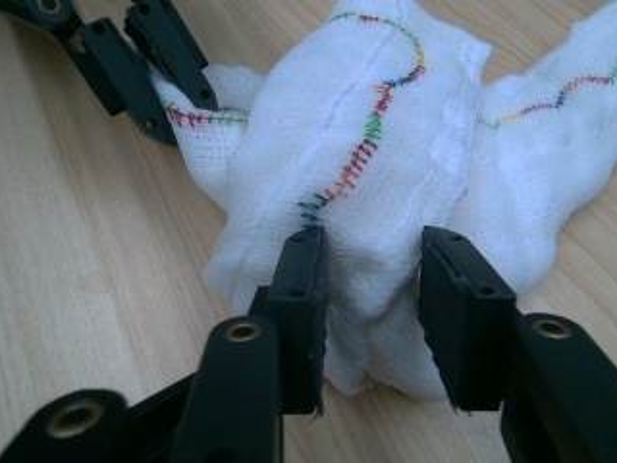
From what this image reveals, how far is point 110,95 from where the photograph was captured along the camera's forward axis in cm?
13.2

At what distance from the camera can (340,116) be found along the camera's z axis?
10.1 cm

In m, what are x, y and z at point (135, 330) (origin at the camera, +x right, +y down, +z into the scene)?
(-0.053, 0.031, 0.134)

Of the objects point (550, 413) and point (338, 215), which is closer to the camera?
point (550, 413)

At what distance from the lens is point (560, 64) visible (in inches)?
6.74

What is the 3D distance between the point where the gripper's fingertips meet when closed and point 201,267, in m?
0.062

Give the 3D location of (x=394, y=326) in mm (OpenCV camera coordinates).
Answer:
(20, 23, 98)

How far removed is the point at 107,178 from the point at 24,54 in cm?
8.0

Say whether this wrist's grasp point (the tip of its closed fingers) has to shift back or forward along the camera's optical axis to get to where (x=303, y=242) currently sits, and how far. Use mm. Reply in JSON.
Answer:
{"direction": "back", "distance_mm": 23}

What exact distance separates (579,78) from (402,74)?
0.321 feet

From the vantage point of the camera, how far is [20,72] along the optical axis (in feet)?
0.606

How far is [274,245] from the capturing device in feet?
0.322

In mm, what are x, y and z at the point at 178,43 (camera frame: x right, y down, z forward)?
(-38, -55, 126)

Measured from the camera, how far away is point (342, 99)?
105mm

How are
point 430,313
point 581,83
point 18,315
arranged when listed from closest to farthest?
1. point 430,313
2. point 18,315
3. point 581,83

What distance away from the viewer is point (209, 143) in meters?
0.125

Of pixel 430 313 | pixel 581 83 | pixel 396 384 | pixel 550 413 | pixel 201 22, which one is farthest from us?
pixel 201 22

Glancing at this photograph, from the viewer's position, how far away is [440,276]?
0.081 metres

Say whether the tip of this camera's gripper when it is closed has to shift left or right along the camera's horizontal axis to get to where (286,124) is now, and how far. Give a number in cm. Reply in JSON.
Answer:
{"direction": "left", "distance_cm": 2.2}

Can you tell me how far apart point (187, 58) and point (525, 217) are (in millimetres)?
114

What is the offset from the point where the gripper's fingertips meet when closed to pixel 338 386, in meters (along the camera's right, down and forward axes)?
(-0.008, 0.037, 0.010)

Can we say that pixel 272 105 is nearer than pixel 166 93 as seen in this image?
Yes

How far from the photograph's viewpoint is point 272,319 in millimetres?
69

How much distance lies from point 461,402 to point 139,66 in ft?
0.395

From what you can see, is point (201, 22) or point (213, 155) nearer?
point (213, 155)

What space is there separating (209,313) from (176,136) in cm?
5.6

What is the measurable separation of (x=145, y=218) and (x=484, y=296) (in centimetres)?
12.3
